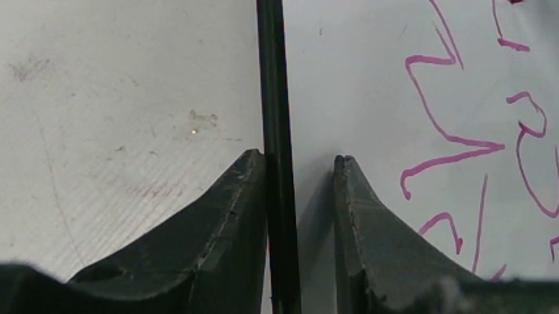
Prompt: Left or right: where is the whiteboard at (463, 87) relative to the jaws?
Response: Right.

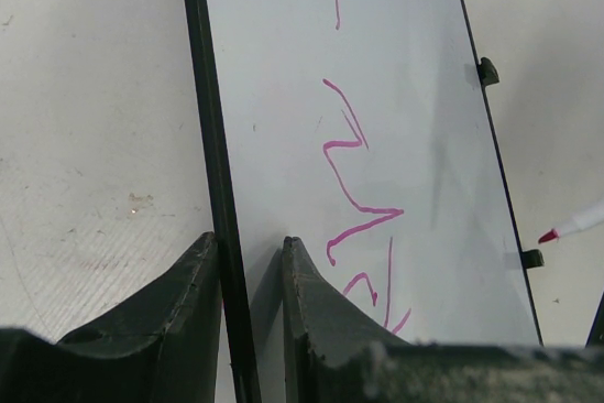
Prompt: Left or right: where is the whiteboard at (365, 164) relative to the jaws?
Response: Right.

